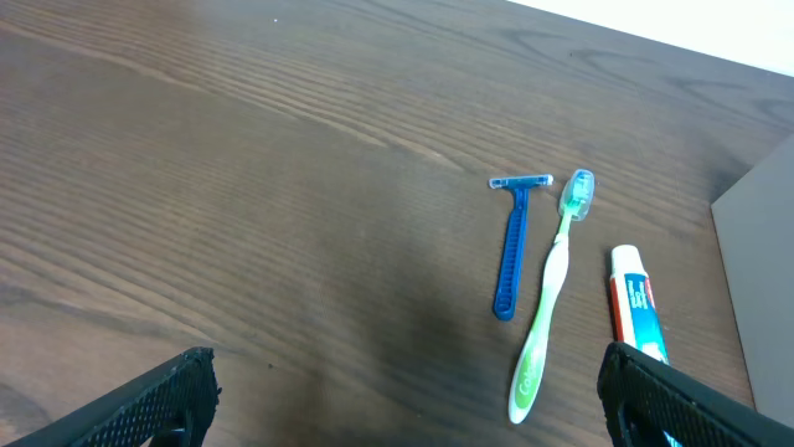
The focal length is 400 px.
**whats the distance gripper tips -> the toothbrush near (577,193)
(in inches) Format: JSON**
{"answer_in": 9.2}

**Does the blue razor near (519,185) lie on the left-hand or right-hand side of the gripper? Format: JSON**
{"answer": "right"}

